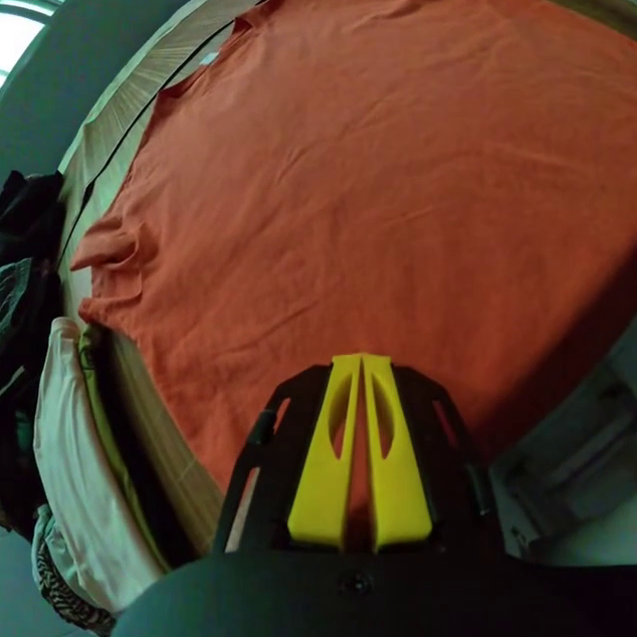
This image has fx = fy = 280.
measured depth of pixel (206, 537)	28.8 cm.
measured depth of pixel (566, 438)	60.2 cm.
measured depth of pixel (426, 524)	5.3 cm.
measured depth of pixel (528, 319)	17.0 cm.
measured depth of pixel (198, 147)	39.1 cm.
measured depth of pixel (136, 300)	37.3 cm.
